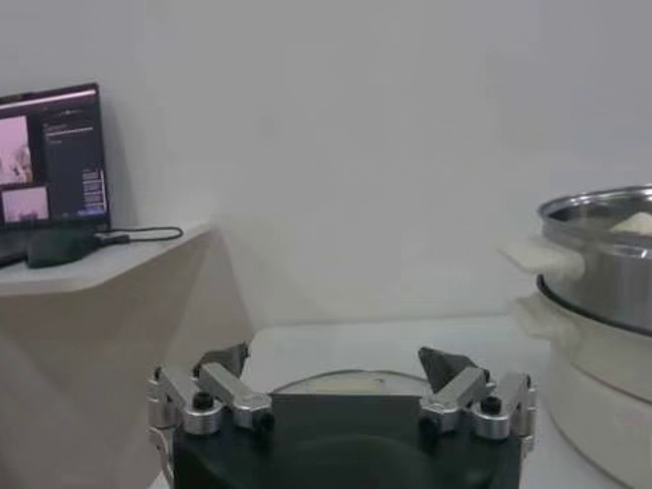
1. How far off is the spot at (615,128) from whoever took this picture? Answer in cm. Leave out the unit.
65.8
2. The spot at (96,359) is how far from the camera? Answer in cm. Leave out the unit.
89.5
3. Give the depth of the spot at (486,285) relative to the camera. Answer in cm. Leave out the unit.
73.0
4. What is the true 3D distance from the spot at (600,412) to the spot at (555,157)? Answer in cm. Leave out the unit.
43.7
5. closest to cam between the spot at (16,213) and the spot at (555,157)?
spot at (555,157)
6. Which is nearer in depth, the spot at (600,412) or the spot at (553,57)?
spot at (600,412)
